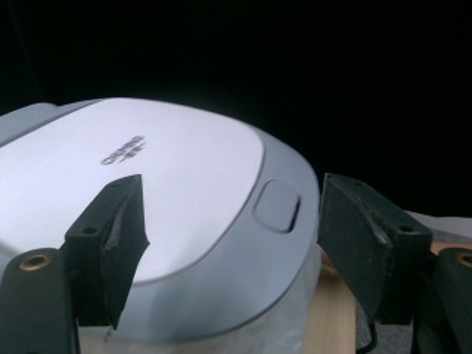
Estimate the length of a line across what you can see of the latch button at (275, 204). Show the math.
Real size: about 2.1 cm
Edges: (259, 199), (296, 212)
Size in the image = sqrt((296 - 259)^2 + (212 - 199)^2) = 39 px
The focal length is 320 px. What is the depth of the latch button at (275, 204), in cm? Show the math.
Depth = focal length * real size / size in the image = 320 * 2.1 / 39 = 17.2 cm
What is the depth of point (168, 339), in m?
0.121
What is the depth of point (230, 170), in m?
0.196
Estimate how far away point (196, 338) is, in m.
0.121
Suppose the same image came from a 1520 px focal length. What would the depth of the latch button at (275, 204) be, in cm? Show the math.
Depth = focal length * real size / size in the image = 1520 * 2.1 / 39 = 81.8 cm
